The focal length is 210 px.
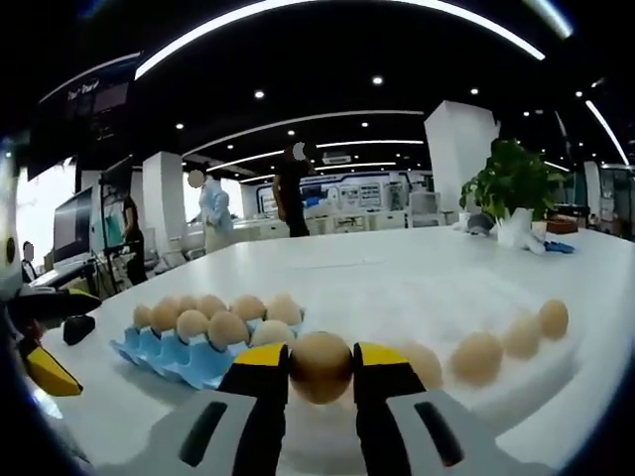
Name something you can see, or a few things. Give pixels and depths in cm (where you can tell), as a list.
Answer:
- white table (396, 283)
- blue egg tray (189, 365): 14.2 cm
- potted plant (512, 183)

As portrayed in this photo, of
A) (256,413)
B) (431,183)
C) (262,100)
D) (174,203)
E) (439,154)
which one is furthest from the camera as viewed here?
(431,183)

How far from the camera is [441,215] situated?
271.4 centimetres

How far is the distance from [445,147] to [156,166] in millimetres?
5620

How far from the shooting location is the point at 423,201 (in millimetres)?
2766

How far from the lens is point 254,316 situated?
0.732ft

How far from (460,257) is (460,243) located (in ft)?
0.629

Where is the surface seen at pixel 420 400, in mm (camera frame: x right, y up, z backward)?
(33, -51, -49)

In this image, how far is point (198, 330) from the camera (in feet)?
0.588

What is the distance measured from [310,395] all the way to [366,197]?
6.981 metres

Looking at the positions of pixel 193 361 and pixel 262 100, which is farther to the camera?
pixel 262 100

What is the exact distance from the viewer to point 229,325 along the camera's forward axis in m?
0.176

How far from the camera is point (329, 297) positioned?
27.7 cm

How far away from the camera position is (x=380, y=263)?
0.524 m

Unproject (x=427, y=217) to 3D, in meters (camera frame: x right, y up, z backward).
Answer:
(1.523, 0.412, -2.719)

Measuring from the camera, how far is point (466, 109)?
2346mm

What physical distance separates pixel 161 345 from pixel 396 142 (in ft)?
19.919

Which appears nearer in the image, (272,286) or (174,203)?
(272,286)
